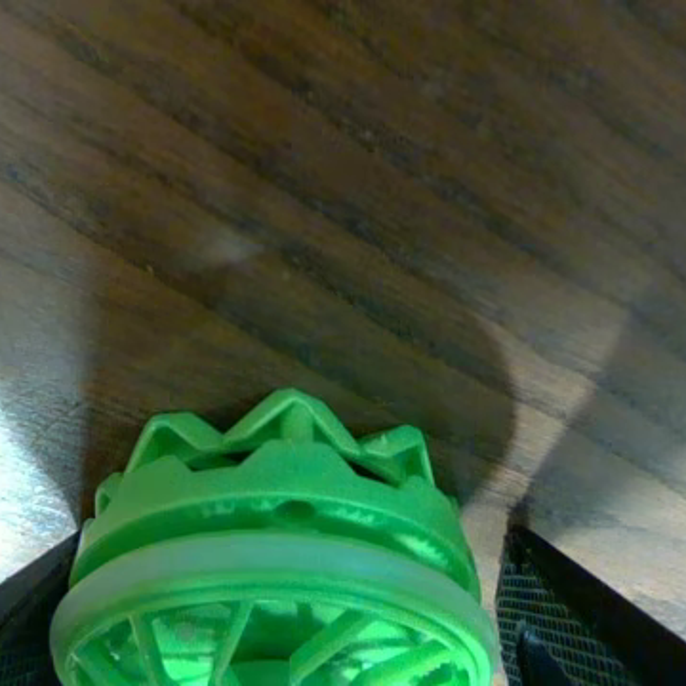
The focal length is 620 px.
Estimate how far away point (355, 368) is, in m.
0.073
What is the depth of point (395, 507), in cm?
6.8
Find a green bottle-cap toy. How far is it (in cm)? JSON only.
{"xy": [273, 570], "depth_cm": 6.1}
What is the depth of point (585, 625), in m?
0.065
